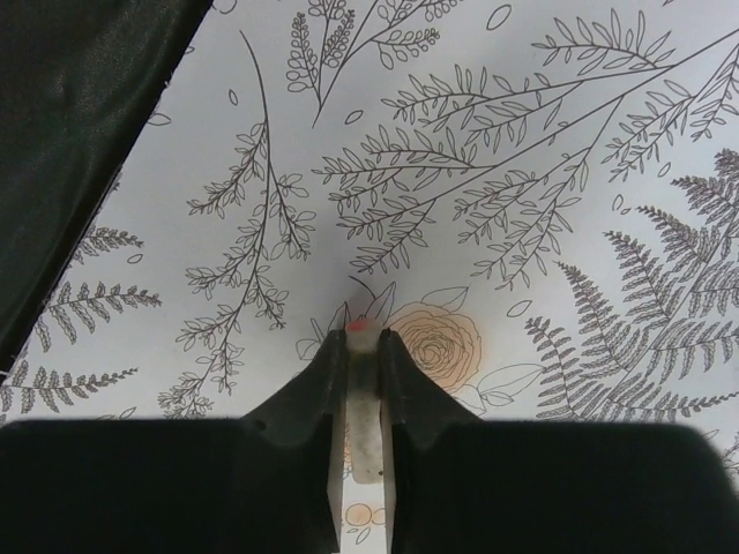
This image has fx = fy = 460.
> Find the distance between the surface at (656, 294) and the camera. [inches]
6.3 inches
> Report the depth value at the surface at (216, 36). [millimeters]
119 millimeters
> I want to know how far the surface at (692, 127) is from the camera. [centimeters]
13.7 centimeters
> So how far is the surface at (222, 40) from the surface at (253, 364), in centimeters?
10.0 centimeters
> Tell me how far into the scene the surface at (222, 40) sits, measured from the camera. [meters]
0.119 meters
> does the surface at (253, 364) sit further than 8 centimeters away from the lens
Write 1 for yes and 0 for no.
1
